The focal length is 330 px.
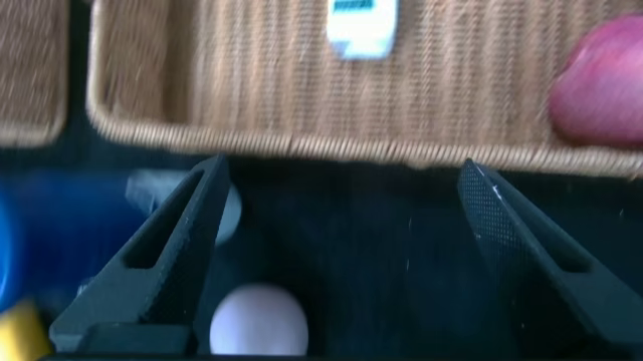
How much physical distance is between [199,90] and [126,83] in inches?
2.09

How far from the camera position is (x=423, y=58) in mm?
236

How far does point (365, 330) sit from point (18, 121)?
0.307m

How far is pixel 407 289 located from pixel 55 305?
0.981 feet

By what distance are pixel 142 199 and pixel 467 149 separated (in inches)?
9.79

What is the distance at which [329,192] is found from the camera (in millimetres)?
250

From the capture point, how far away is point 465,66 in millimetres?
232

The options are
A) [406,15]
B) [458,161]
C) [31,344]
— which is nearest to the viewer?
[458,161]

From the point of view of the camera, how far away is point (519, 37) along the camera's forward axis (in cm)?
22.5

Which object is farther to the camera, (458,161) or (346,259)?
(346,259)

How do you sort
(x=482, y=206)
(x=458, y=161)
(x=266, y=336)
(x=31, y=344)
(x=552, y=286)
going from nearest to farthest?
(x=552, y=286)
(x=482, y=206)
(x=458, y=161)
(x=266, y=336)
(x=31, y=344)

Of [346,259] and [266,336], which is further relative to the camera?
[346,259]

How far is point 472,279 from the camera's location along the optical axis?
0.771 feet

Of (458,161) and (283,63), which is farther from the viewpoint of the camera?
(283,63)

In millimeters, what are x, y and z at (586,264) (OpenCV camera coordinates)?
(66, 20, 80)

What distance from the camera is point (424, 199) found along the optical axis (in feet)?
0.788

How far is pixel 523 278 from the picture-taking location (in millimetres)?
87

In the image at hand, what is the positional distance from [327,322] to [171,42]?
25.2 centimetres

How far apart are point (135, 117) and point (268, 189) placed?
10.6cm

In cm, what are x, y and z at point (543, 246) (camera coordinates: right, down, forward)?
(6.1, 1.7, 8.8)

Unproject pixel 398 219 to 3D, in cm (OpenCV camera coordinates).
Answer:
(5.9, 2.6, 24.3)

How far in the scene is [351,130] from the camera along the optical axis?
24.5 centimetres

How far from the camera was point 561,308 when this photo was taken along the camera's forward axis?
0.238 ft
